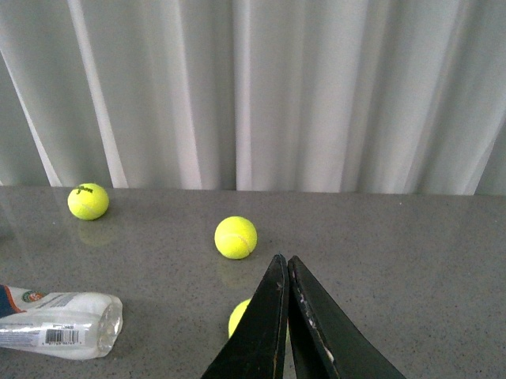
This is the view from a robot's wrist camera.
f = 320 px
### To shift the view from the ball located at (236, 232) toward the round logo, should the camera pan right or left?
left

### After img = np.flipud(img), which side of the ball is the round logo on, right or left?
left

